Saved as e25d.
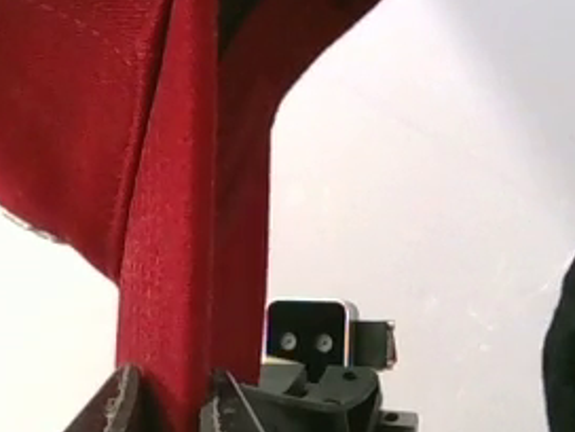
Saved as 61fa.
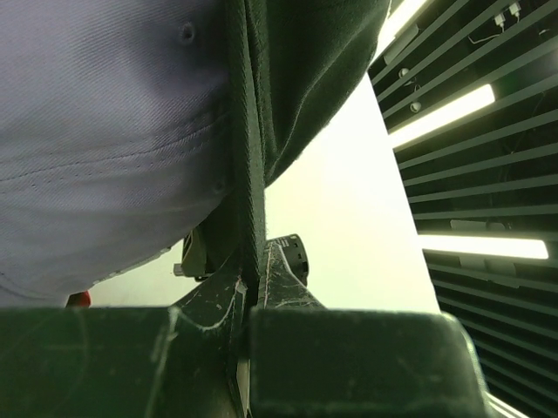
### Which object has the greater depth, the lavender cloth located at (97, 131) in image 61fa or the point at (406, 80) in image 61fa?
point at (406, 80) in image 61fa

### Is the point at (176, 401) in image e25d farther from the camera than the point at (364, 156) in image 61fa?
no

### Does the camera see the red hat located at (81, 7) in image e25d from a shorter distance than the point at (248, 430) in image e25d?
no

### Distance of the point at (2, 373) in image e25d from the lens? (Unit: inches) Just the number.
32

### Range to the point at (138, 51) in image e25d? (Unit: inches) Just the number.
5

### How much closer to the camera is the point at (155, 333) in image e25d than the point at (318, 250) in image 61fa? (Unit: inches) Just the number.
28

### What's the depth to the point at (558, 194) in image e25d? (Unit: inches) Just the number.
31

